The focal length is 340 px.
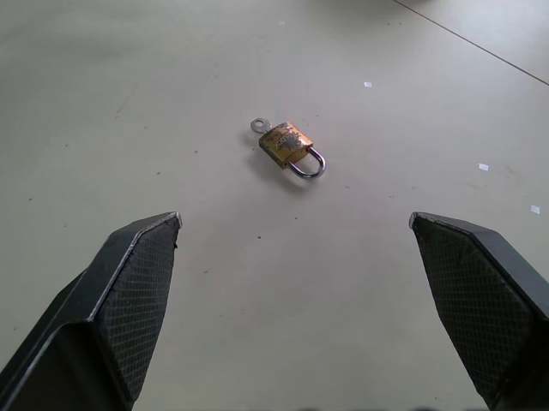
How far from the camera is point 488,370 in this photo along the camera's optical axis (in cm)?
6.7

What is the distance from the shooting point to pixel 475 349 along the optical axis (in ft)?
0.233

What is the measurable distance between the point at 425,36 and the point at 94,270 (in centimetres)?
29.6

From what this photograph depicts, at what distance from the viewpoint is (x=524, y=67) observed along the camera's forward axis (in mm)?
241

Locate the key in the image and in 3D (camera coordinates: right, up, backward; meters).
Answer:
[259,126], at (-0.007, 0.051, -0.216)

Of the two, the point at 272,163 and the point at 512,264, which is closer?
the point at 512,264

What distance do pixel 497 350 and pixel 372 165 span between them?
5.53 inches

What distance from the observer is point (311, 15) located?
28.3 cm

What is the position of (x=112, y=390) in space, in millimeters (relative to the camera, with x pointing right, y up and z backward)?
(-30, -35, -63)

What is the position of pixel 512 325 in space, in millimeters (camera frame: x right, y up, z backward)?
(44, -22, -61)

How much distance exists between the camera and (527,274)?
0.206 ft

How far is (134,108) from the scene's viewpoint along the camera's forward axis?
22.9 cm

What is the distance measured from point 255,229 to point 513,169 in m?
0.153

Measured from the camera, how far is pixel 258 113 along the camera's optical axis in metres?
0.222

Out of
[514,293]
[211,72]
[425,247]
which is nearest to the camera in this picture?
[514,293]

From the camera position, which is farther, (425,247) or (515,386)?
(425,247)

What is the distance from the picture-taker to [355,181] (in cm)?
18.9
